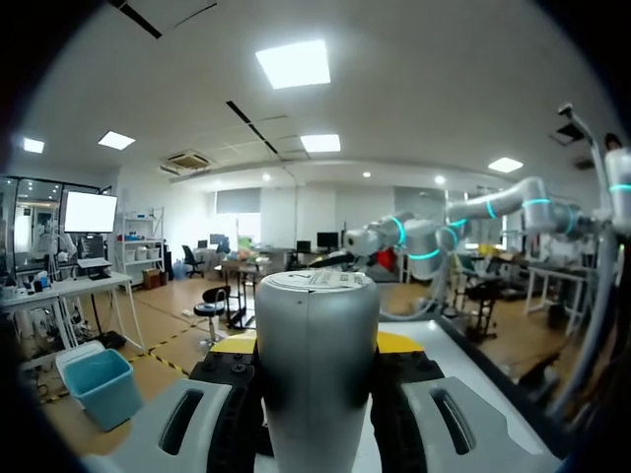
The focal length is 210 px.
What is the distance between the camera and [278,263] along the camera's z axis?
190.87 inches

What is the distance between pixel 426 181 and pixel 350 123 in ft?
9.585

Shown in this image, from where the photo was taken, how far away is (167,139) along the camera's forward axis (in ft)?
7.504

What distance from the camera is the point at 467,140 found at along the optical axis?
2.367 meters

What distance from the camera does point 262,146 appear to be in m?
3.230

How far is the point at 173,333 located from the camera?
69.71 inches

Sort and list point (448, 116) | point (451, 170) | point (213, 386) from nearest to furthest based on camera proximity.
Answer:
point (213, 386) < point (448, 116) < point (451, 170)

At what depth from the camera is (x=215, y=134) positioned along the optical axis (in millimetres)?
2532

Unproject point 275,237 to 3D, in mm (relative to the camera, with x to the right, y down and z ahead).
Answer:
(-1073, -139, 4923)

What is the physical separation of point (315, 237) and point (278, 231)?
91.8 cm

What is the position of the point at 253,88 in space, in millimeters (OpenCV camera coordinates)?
(-691, -1617, 1643)

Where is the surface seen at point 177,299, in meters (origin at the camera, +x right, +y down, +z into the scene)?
(-2.417, 0.939, 2.860)

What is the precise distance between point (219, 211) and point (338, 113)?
4131 mm

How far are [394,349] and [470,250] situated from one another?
5.266 m

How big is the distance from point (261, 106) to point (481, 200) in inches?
95.84

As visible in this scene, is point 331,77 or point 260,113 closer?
point 331,77

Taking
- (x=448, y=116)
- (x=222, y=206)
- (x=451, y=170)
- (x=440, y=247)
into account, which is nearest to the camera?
(x=440, y=247)

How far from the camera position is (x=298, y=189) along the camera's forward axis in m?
4.874

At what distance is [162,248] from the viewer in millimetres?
3750

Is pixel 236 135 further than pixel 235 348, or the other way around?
pixel 236 135

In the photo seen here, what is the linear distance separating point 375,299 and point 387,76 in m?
2.236

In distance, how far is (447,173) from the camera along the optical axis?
3674 millimetres

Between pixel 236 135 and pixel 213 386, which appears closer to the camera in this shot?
pixel 213 386
